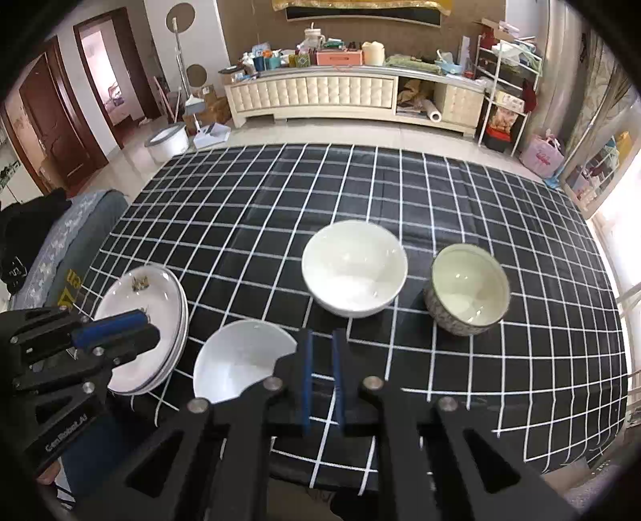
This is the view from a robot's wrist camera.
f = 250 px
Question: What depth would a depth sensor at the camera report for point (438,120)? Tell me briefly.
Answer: About 120.8 cm from the camera.

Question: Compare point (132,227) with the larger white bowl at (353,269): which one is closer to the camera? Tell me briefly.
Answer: The larger white bowl at (353,269), I think.

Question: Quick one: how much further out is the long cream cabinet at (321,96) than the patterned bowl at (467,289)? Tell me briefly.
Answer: Approximately 98.4 cm.

